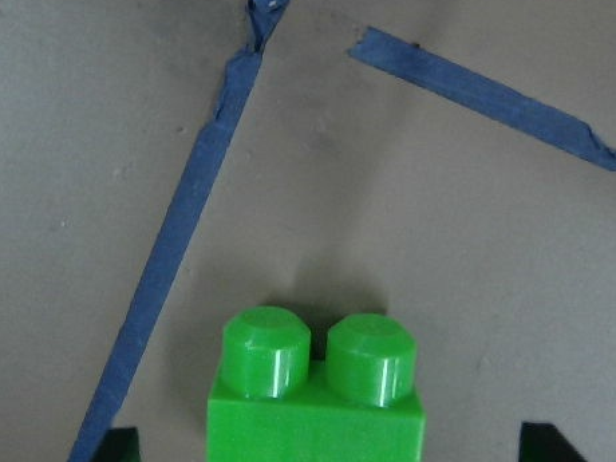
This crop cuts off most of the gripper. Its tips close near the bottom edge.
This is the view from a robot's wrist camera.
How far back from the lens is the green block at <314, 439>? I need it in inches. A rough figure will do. 7 inches.
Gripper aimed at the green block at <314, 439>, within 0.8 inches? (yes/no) Yes.
